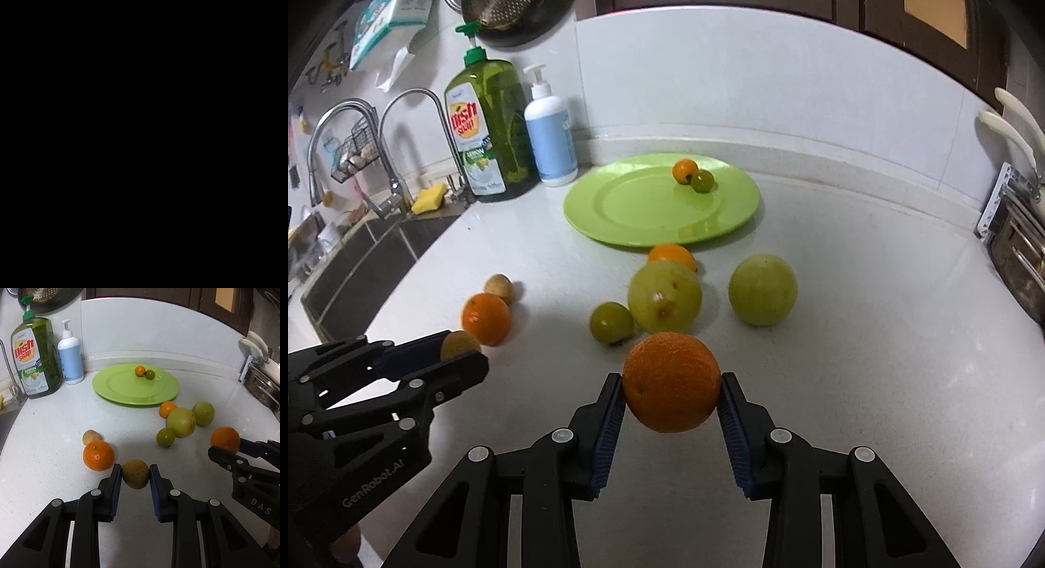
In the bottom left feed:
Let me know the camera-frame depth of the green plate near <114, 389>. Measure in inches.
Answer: 11.9
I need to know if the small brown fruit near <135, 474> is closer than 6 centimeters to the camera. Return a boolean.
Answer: False
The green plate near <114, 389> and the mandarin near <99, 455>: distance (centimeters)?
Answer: 19.6
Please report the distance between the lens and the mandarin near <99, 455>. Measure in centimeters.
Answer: 15.3
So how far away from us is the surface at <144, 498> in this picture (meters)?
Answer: 0.152
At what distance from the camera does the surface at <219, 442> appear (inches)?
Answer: 5.3
